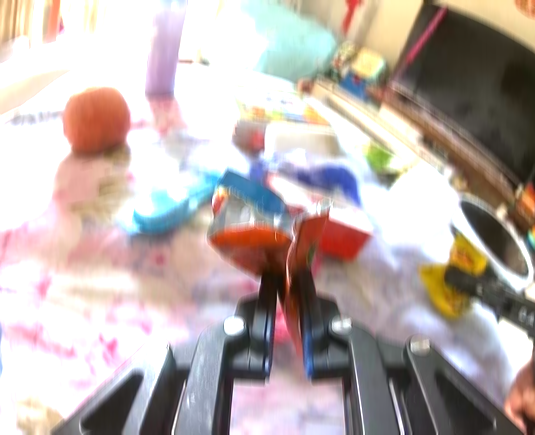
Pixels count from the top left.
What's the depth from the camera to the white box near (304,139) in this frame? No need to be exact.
31 cm
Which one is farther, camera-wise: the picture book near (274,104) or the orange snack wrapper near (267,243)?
The picture book
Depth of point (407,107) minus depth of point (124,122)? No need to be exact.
89 cm
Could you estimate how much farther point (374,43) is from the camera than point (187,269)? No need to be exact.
123 cm
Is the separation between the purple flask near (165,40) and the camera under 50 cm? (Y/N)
Y
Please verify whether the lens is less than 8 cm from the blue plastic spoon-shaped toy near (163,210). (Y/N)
N
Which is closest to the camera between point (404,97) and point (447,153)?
Point (447,153)
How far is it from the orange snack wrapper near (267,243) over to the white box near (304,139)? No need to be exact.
24 cm
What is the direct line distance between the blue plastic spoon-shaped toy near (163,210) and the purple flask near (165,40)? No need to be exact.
25 cm
